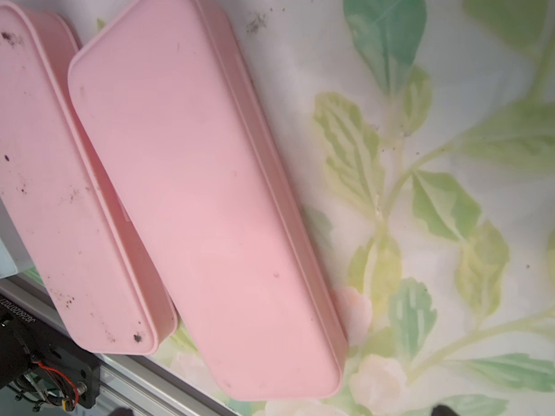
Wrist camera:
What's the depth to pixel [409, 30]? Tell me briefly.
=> Somewhere near 5.2 in.
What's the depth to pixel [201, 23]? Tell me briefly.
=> Somewhere near 5.2 in.
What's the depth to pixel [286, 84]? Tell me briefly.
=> Somewhere near 6.1 in.
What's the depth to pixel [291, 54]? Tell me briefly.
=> Somewhere near 5.9 in.
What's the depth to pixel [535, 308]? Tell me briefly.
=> Somewhere near 5.5 in.
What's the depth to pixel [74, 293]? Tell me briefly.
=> Somewhere near 8.2 in.
